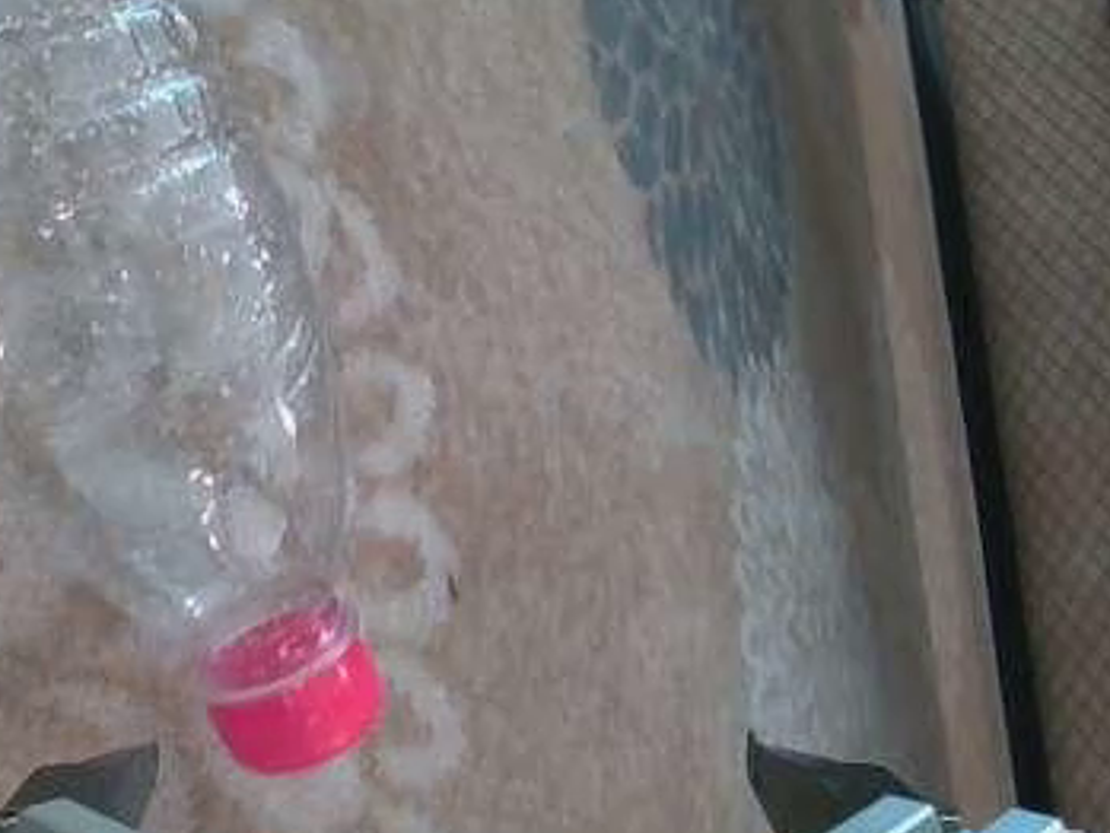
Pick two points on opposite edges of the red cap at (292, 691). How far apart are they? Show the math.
Actual span ≈ 2.6 cm
Edge pixels: (261, 628), (327, 759)
Apparent span = √((327 - 261)² + (759 - 628)²) = 147 px
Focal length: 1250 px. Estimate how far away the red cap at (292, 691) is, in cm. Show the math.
Depth = focal length · actual span / apparent span = 1250 · 2.6 / 147 = 22.1 cm
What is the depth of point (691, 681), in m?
0.531
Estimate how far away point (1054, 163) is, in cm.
156.2
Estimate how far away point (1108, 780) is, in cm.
149.9
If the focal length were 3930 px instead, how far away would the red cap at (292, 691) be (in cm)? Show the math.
Depth = focal length · actual span / apparent span = 3930 · 2.6 / 147 = 69.5 cm
